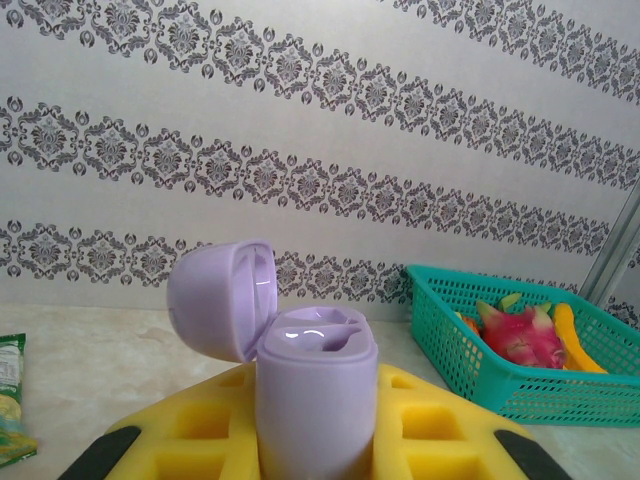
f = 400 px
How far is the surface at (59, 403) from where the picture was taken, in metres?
Approximately 0.353 m.

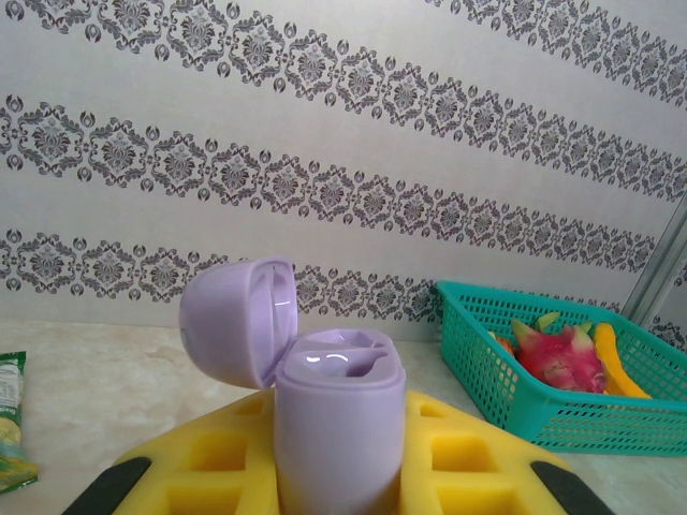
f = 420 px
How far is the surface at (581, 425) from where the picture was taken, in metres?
Approximately 0.452 m.

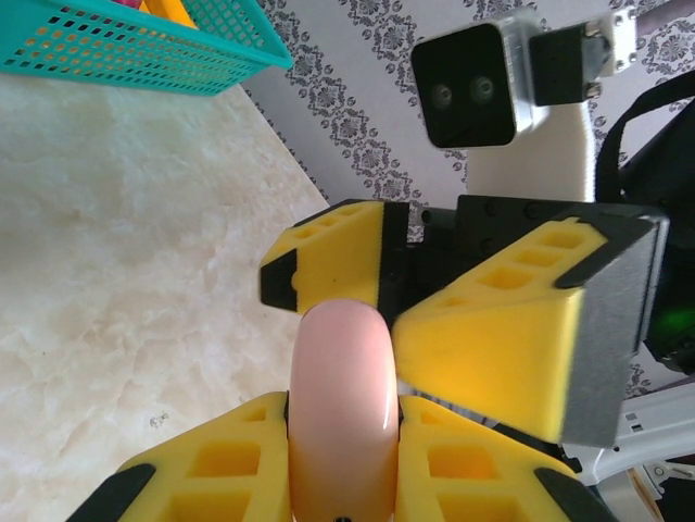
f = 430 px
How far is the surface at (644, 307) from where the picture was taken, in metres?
Approximately 0.116 m.

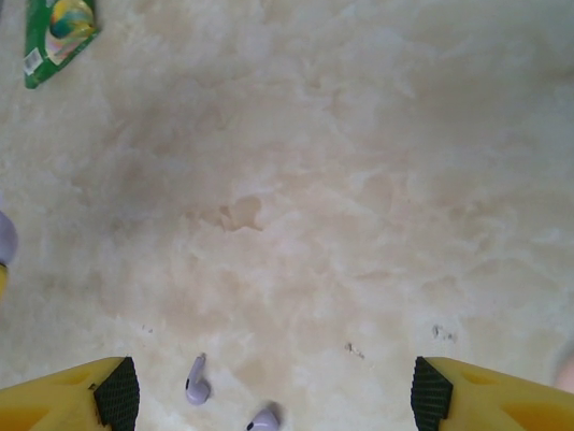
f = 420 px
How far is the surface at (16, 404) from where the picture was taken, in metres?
Approximately 0.069 m.

